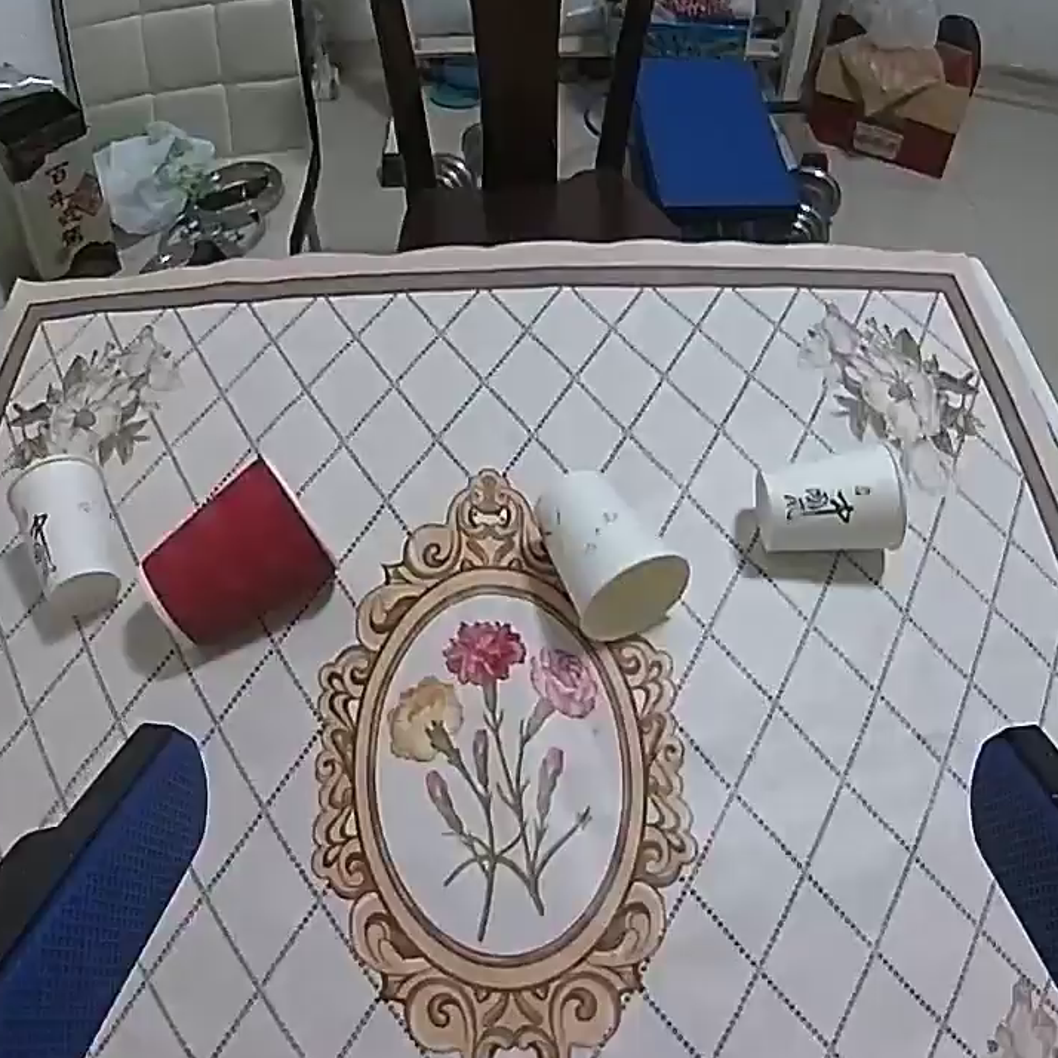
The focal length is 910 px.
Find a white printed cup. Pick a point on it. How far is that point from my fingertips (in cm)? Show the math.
Where the fingertips would meet: at (597, 719), depth ≈ 12.9 cm
White printed cup: at (615, 571), depth ≈ 51.2 cm
Forward = object depth - fingertip depth = 51.2 - 12.9 = 38.3 cm
Right of the fingertips ≈ 1.4 cm
Down from the fingertips ≈ 2.1 cm
Straight-line distance = sqrt(forward^2 + right^2 + down^2) = sqrt(38.3^2 + 1.4^2 + 2.1^2) = 38.4 cm
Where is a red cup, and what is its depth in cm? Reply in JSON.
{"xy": [245, 557], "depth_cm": 50.9}
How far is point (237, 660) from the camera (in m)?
0.54
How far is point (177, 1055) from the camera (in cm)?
38.4
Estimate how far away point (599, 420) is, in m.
0.67
